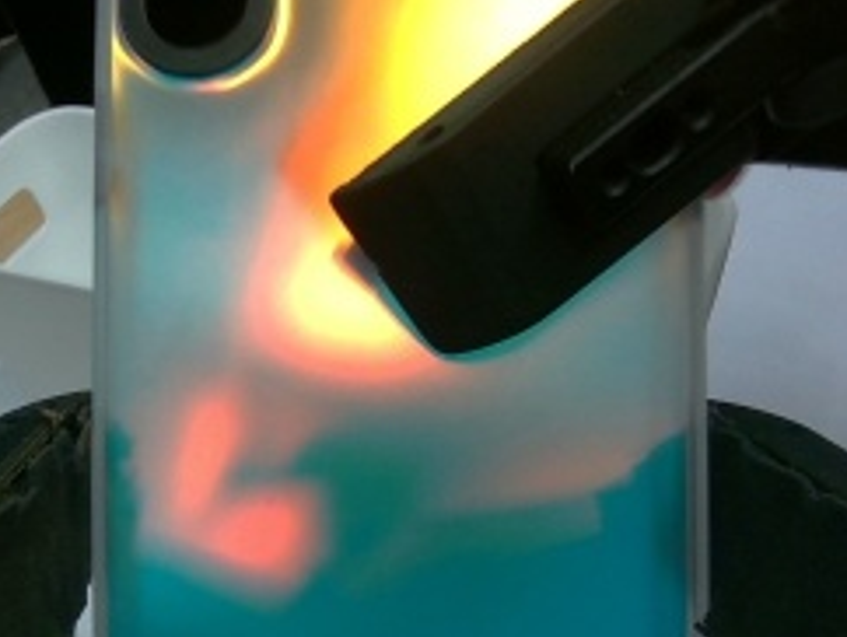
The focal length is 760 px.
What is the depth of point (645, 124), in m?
0.079
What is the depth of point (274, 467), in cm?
8.0
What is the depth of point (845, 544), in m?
0.068
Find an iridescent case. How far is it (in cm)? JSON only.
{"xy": [397, 533], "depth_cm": 7.9}
